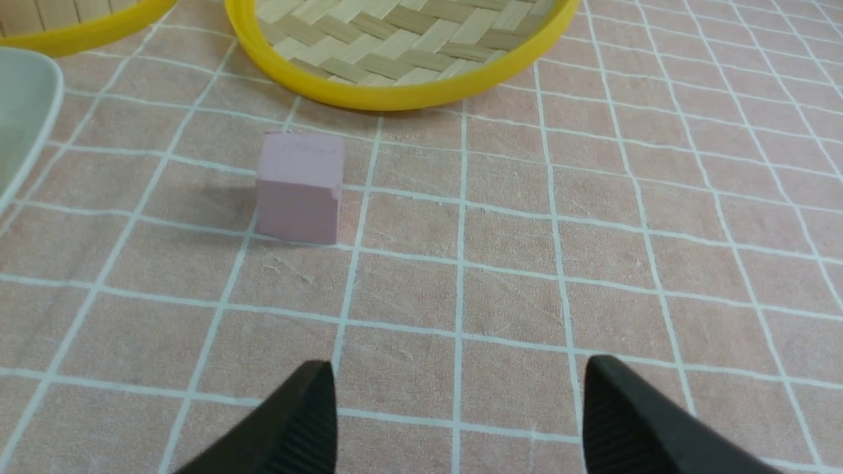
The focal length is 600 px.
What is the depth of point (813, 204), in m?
0.346
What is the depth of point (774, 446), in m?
0.236
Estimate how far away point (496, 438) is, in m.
0.221
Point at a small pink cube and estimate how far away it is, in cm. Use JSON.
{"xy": [299, 165], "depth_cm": 25.3}
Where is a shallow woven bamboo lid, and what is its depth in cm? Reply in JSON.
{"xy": [361, 41], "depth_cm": 37.1}
